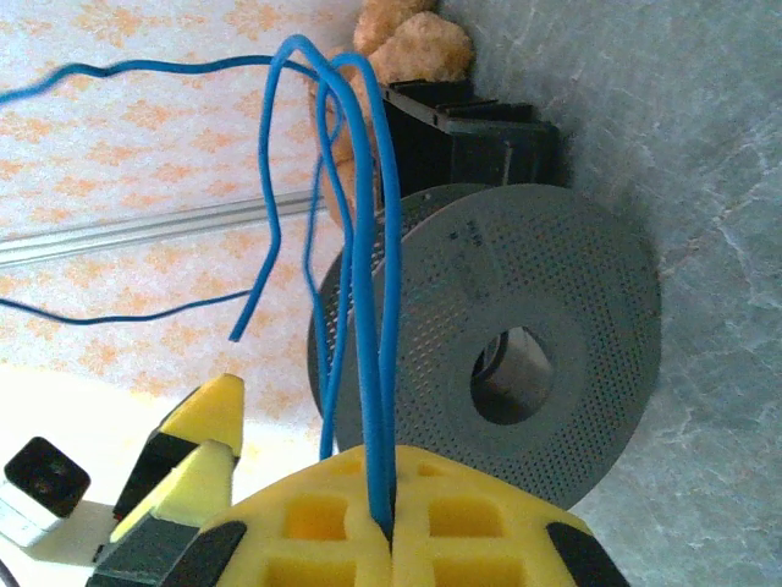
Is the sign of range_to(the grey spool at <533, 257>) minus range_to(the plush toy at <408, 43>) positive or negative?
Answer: negative
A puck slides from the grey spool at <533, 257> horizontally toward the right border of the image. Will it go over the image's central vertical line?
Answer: no
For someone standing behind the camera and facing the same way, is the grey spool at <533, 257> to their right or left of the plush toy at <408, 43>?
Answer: right
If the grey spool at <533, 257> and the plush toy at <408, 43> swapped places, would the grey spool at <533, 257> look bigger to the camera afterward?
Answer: no
